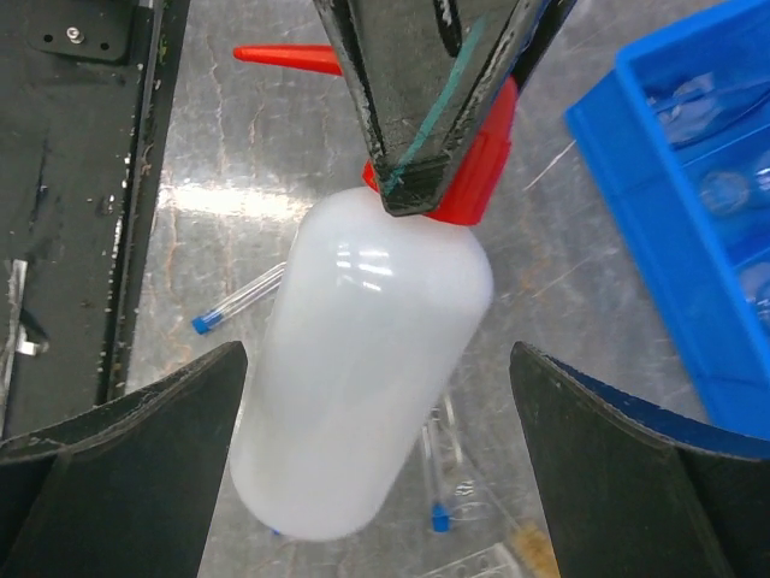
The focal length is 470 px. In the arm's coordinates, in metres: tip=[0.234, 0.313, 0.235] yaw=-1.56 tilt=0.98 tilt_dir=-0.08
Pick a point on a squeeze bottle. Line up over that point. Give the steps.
Squeeze bottle: pixel (361, 397)
Going straight down, the gripper lands at: (376, 355)
Offset right in the picture ≈ -0.007 m
Offset up in the picture ≈ -0.010 m
Picture right, in the arm's axes = (cos(yaw), sin(yaw)) = (cos(-1.56), sin(-1.56)) = (0.011, -1.000)
Picture up, in the arm's axes = (-sin(yaw), cos(yaw)) = (1.000, 0.011)
Move = offset right * picture right + offset up * picture up = -0.007 * (0.011, -1.000) + (-0.010) * (1.000, 0.011) = (-0.010, 0.007) m
New position = tip + move = (0.234, 0.313) + (-0.010, 0.007) = (0.224, 0.320) m
Length of the move = sqrt((-0.010)^2 + 0.007^2) = 0.012 m
Lined up to begin with (within 0.02 m)? 0.012 < 0.02, so yes
